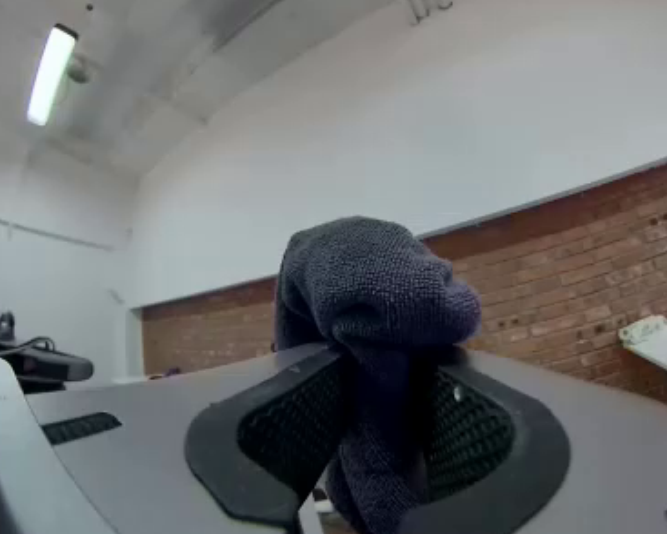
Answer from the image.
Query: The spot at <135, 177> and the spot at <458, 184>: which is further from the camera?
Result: spot at <135, 177>
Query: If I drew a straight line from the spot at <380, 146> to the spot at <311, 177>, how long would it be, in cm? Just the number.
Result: 45
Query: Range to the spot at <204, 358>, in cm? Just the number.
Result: 219
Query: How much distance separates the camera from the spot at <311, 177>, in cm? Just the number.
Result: 151
